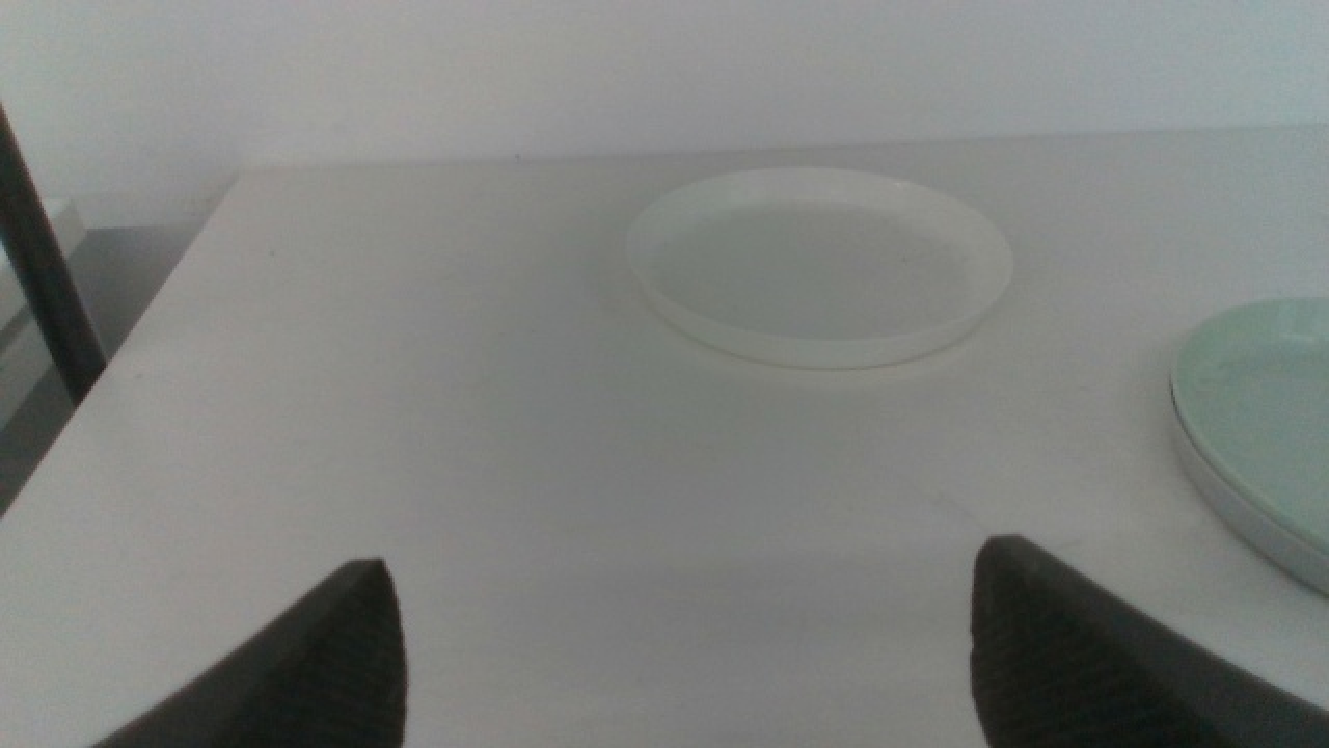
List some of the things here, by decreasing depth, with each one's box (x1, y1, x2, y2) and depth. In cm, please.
1. white round tray: [627, 168, 1013, 368]; 47.8 cm
2. light green plate: [1173, 297, 1329, 567]; 39.1 cm

